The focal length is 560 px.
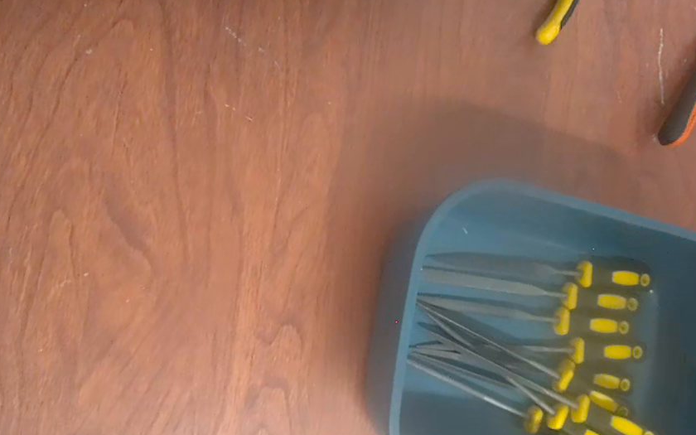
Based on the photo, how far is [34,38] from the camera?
28.1 centimetres

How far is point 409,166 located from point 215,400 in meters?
0.170

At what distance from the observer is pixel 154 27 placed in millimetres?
299

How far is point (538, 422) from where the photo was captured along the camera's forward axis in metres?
0.358

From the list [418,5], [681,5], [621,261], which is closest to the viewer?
[418,5]

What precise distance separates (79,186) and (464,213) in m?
0.215

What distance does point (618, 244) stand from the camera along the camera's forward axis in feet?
1.191

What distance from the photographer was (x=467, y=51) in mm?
361

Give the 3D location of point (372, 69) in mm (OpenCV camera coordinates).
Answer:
(15, -82, 339)

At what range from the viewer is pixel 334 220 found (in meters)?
0.328

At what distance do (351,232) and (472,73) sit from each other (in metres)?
0.127

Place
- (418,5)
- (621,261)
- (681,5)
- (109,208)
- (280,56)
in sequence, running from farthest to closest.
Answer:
1. (681,5)
2. (621,261)
3. (418,5)
4. (280,56)
5. (109,208)

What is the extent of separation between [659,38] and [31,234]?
0.435m

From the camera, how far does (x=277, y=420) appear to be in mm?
314

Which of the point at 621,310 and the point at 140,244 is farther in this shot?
the point at 621,310

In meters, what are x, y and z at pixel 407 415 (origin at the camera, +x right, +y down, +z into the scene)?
(0.036, 0.114, 0.334)

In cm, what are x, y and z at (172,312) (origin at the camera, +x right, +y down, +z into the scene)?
(-9.2, 4.8, 29.7)

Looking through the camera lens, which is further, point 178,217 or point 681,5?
point 681,5

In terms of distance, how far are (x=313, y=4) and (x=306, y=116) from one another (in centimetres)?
6.0

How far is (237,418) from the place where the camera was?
30.7 cm

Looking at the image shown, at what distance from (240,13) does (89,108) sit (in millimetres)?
91

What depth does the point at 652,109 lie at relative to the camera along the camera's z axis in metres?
0.414

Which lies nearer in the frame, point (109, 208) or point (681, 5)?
point (109, 208)
